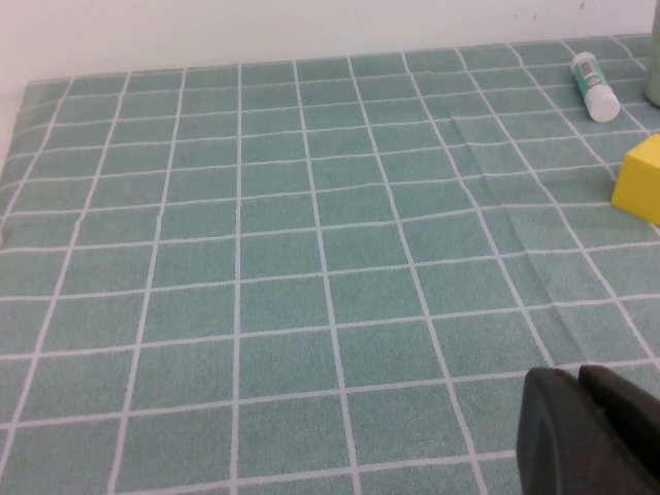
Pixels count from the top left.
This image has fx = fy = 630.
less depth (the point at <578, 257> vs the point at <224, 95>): The point at <578, 257>
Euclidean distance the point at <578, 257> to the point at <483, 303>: 6.9 cm
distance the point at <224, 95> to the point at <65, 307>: 26.5 cm
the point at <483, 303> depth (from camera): 33.0 cm
